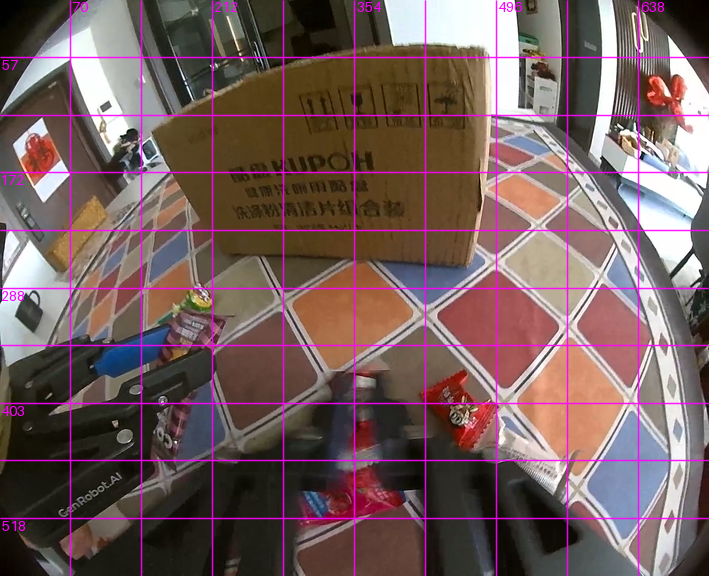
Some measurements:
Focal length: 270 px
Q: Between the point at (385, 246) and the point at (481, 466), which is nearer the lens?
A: The point at (481, 466)
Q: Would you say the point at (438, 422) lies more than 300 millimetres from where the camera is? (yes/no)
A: No
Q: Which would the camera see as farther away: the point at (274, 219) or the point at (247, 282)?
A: The point at (247, 282)
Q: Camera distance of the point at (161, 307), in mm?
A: Approx. 233 millimetres
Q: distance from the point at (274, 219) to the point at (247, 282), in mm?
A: Approx. 65 millimetres
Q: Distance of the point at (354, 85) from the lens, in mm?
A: Approx. 98 millimetres
